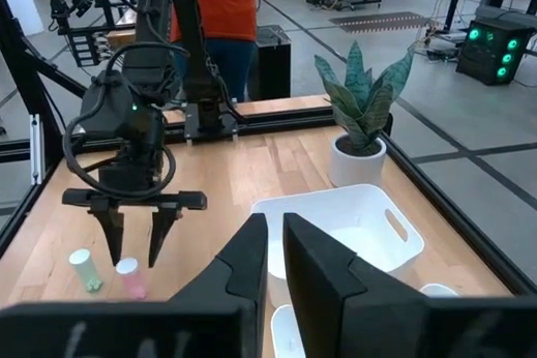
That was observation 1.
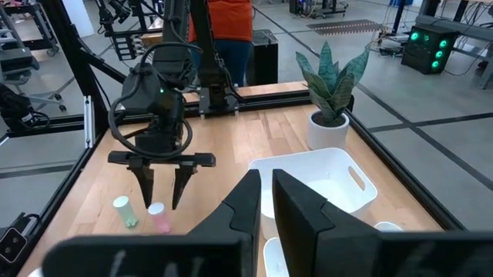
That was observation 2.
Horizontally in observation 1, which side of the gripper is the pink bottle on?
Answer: left
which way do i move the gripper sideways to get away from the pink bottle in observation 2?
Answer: right
